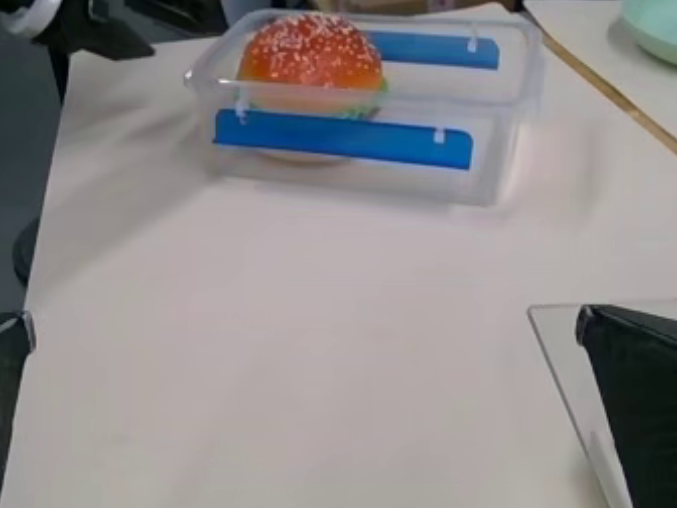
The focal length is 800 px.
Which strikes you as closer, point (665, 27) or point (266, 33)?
point (266, 33)

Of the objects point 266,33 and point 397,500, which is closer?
point 397,500

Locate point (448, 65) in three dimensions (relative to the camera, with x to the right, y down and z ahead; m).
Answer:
(0.071, -0.124, 0.537)

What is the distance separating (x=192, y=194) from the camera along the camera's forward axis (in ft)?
1.54

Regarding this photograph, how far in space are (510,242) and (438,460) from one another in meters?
0.16

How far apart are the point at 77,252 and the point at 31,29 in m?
0.14

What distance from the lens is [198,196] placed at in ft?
1.54

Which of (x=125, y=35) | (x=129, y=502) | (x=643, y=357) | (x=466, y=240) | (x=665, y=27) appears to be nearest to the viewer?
(x=643, y=357)

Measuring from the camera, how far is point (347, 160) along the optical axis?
467mm

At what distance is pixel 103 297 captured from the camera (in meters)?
0.39

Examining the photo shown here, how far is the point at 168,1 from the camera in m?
0.53

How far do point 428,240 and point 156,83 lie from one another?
0.909 feet

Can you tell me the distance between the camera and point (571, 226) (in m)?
0.44

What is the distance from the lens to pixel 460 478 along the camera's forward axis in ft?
0.97

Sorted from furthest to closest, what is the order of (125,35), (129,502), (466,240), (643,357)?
1. (125,35)
2. (466,240)
3. (129,502)
4. (643,357)

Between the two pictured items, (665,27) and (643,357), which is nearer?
(643,357)

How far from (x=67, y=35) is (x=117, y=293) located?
0.610 ft

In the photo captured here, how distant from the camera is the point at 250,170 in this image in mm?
492

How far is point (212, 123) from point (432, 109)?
12.4cm

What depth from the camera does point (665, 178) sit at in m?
0.48

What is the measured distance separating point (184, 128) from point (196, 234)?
12.8cm

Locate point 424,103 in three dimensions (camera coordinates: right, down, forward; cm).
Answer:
(4.5, -8.0, 43.0)

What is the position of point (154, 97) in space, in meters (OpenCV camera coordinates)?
(-0.135, -0.114, 0.576)
